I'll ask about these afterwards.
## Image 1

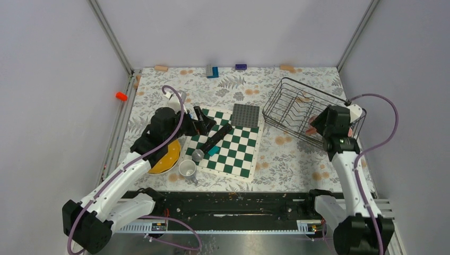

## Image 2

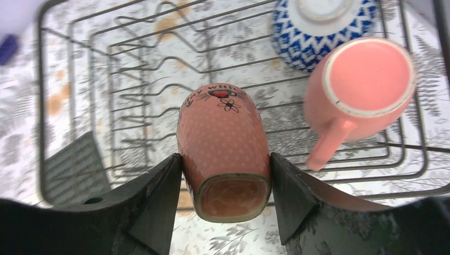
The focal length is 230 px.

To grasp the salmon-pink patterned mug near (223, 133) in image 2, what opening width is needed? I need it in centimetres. 5.2 centimeters.
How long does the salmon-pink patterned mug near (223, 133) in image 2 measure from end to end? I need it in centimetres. 9.4 centimeters.
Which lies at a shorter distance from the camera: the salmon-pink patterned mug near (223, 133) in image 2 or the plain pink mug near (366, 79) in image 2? The salmon-pink patterned mug.
